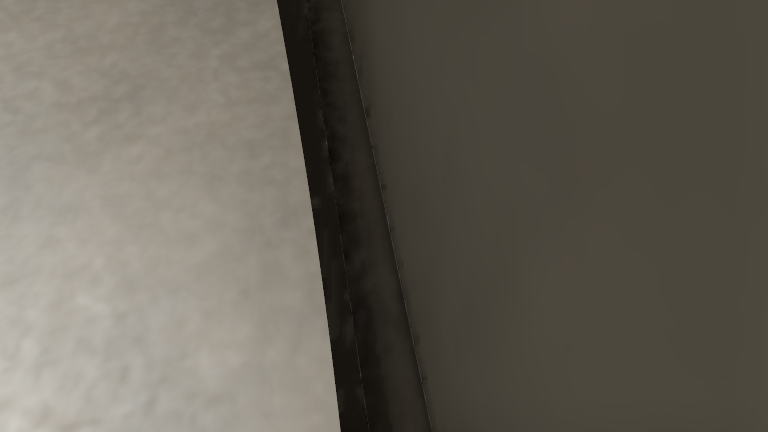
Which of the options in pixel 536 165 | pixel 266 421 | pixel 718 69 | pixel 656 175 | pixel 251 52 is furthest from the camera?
pixel 251 52

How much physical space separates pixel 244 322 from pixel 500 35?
0.715 m

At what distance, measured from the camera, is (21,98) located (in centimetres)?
95.6

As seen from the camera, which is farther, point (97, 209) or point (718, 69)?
point (97, 209)

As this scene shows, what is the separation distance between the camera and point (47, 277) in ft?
2.485

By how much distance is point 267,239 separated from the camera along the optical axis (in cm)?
82.1

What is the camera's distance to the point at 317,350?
0.724 meters

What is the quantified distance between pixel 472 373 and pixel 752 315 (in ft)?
1.018

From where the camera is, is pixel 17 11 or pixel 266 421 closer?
pixel 266 421

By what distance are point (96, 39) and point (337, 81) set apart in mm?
740

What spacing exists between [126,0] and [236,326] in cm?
114.3

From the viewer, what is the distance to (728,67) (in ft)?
0.341

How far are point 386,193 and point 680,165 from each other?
0.707 m

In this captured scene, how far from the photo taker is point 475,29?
0.851ft

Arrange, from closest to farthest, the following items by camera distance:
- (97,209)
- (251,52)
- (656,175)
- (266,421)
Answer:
1. (656,175)
2. (266,421)
3. (97,209)
4. (251,52)

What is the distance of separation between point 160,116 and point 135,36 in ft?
1.121

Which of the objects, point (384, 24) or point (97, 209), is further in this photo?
point (97, 209)

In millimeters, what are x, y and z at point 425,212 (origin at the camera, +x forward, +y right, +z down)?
(485, 57, -5)

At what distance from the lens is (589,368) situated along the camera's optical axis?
18.7 centimetres

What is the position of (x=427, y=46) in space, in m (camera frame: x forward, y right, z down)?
(0.374, 0.046, -0.179)

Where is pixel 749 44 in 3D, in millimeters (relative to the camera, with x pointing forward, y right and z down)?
(98, 101, -47)

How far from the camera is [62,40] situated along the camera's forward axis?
105.6cm

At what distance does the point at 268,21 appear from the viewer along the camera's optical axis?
1.141m
